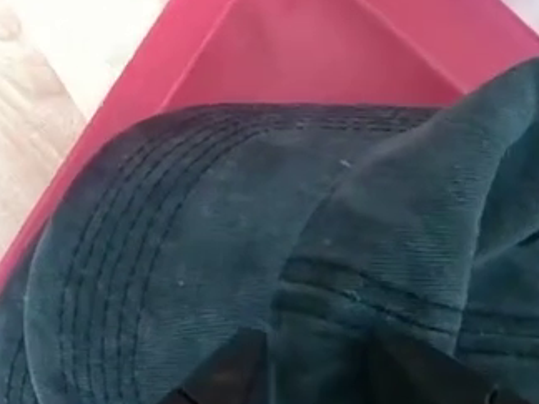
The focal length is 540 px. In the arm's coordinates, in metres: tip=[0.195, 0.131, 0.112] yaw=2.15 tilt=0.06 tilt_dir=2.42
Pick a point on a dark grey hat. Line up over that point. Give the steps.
Dark grey hat: pixel (396, 230)
Spot straight below the gripper: (320, 342)
Gap right in the picture ≈ 0.012 m
Gap up in the picture ≈ 0.026 m
Picture right, in the arm's axes = (cos(yaw), sin(yaw)) = (cos(2.15), sin(2.15)) = (-0.547, 0.837)
Picture up, in the arm's axes = (-sin(yaw), cos(yaw)) = (-0.837, -0.547)
Move = gap right × picture right + gap up × picture up = 0.012 × (-0.547, 0.837) + 0.026 × (-0.837, -0.547) = (-0.028, -0.004) m
New position = tip + move = (0.195, 0.131) + (-0.028, -0.004) = (0.167, 0.127) m
Length of the move = √((-0.028)² + (-0.004)²) = 0.028 m
Lined up to begin with (within 0.02 m)? 0.028 ≥ 0.02, so no
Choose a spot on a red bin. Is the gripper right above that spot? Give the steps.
Red bin: pixel (280, 15)
Spot straight below the gripper: (320, 342)
Gap right in the picture ≈ 0.001 m
Gap up in the picture ≈ 0.069 m
Picture right, in the arm's axes = (cos(yaw), sin(yaw)) = (cos(2.15), sin(2.15)) = (-0.547, 0.837)
Picture up, in the arm's axes = (-sin(yaw), cos(yaw)) = (-0.837, -0.547)
Move = gap right × picture right + gap up × picture up = 0.001 × (-0.547, 0.837) + 0.069 × (-0.837, -0.547) = (-0.058, -0.037) m
New position = tip + move = (0.195, 0.131) + (-0.058, -0.037) = (0.137, 0.094) m
Length of the move = √((-0.058)² + (-0.037)²) = 0.069 m
Lined up (within 0.02 m)? 0.069 ≥ 0.02, so no
